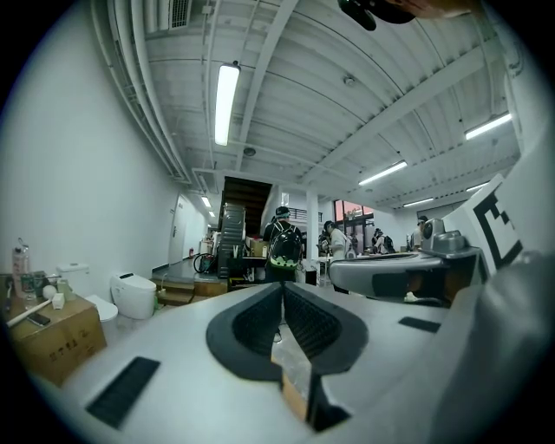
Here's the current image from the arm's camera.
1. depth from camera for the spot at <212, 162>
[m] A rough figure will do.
Seen from the camera, the spot at <212, 162> lies at a depth of 2.5 meters.
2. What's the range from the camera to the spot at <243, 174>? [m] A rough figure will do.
Looking through the camera, the spot at <243, 174> is about 2.8 meters away.
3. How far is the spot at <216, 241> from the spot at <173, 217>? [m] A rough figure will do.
From the spot at <216, 241> to the spot at <173, 217> it is 1.4 meters.
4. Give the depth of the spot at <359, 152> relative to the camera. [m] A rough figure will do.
The range from the camera to the spot at <359, 152> is 2.2 meters.
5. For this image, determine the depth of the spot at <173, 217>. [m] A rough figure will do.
The spot at <173, 217> is at a depth of 3.0 meters.
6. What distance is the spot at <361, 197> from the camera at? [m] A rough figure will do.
Along the camera's viewing axis, the spot at <361, 197> is 4.1 meters out.
